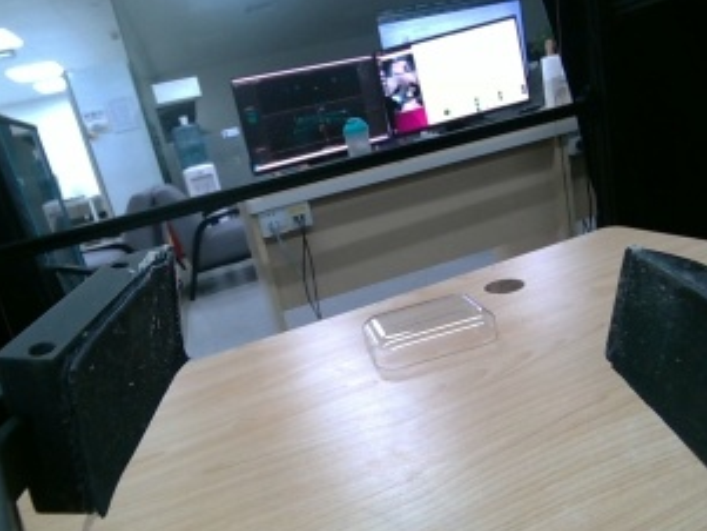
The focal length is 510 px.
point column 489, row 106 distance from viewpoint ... 1.84 m
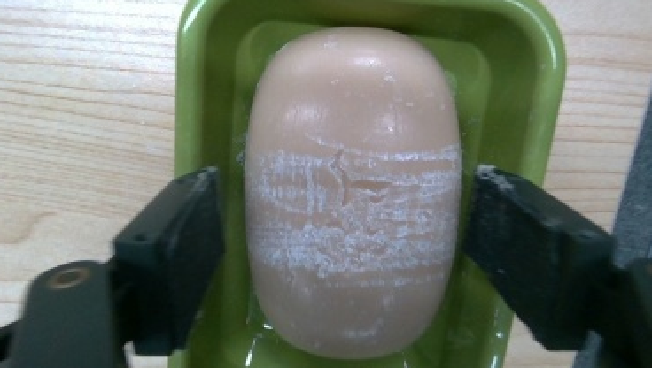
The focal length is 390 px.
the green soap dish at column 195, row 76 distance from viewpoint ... 0.09 m
